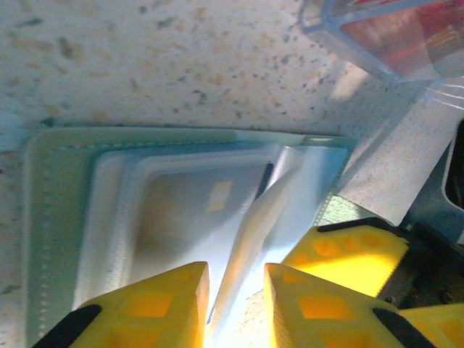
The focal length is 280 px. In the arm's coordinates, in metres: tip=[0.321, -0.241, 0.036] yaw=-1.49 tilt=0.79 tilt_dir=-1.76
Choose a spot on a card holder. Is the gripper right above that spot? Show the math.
Card holder: pixel (51, 217)
Going straight down, the gripper lands at: (205, 249)
Offset right in the picture: about -0.036 m
Offset up in the picture: about 0.035 m
Picture right, in the arm's axes = (cos(yaw), sin(yaw)) = (cos(-1.49), sin(-1.49)) = (0.081, -0.997)
Picture up, in the arm's axes = (-sin(yaw), cos(yaw)) = (0.997, 0.081)
Move = offset right * picture right + offset up * picture up = -0.036 * (0.081, -0.997) + 0.035 * (0.997, 0.081) = (0.032, 0.039) m
Goal = tip + move = (0.321, -0.241) + (0.032, 0.039) = (0.353, -0.202) m
Distance to move = sqrt(0.032^2 + 0.039^2) = 0.050 m
Lined up (within 0.02 m)? 0.050 >= 0.02, so no
